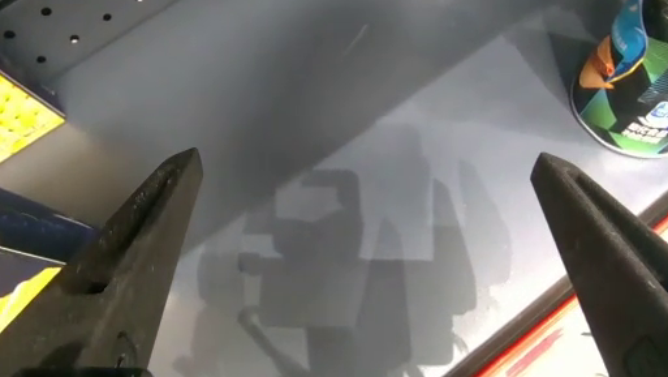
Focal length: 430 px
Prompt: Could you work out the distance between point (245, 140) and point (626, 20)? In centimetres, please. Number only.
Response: 18.6

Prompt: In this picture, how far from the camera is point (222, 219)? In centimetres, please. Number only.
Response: 22.4

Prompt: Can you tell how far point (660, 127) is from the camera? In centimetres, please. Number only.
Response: 18.6

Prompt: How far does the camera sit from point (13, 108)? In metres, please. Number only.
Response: 0.232

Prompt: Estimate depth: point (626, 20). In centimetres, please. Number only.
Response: 17.5

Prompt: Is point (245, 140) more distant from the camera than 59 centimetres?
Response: no

